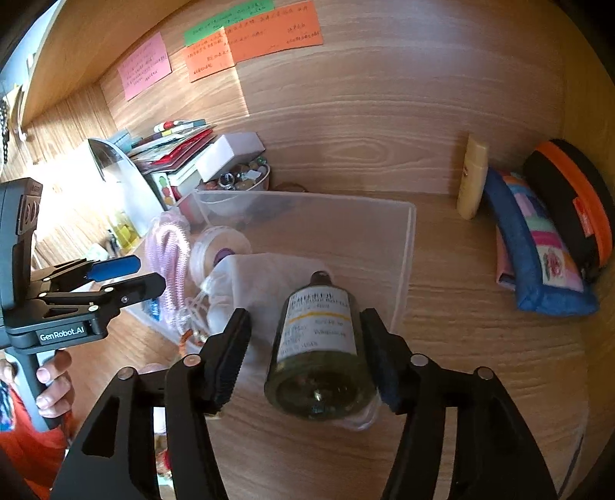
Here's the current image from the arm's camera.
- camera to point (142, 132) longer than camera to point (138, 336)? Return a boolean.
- true
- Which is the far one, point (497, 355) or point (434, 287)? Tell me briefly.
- Looks like point (434, 287).
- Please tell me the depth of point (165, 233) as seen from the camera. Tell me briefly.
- Depth: 19.3 cm.
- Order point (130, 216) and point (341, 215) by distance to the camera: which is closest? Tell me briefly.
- Point (341, 215) is closest.
